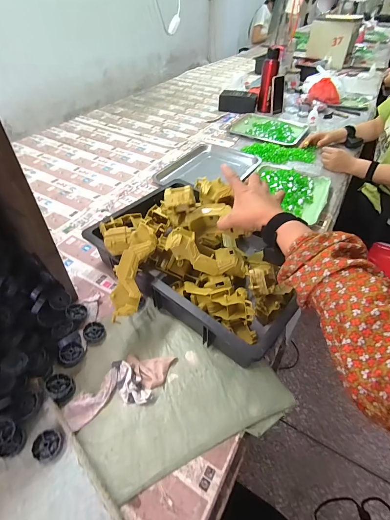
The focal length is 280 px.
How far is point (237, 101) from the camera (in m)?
1.300
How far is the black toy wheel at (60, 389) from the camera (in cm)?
45.2
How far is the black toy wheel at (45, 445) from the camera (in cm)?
40.0
